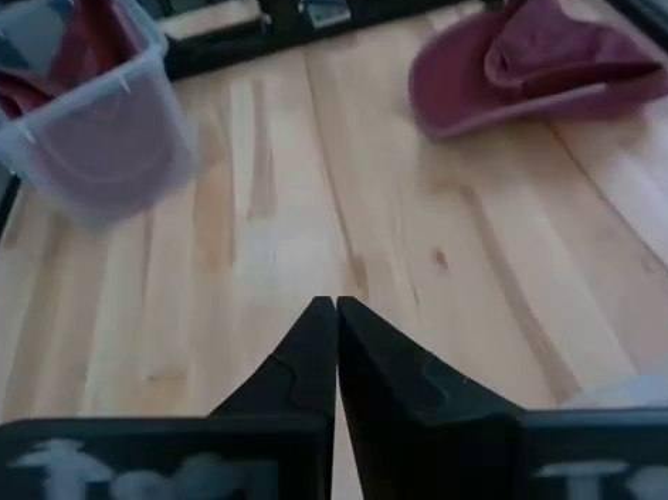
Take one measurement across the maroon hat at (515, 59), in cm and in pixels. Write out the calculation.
Physical span ≈ 21.4 cm
Endpoints: (410, 72), (634, 45)
Apparent span = sqrt((634 - 410)^2 + (72 - 45)^2) = 226 px
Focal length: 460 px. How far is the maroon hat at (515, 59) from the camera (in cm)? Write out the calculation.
Depth = focal length * physical span / apparent span = 460 * 21.4 / 226 = 43.6 cm
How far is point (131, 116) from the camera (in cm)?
41.4
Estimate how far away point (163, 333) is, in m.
0.39
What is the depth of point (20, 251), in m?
0.50
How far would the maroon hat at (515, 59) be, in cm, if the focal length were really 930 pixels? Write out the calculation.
Depth = focal length * physical span / apparent span = 930 * 21.4 / 226 = 88.1 cm
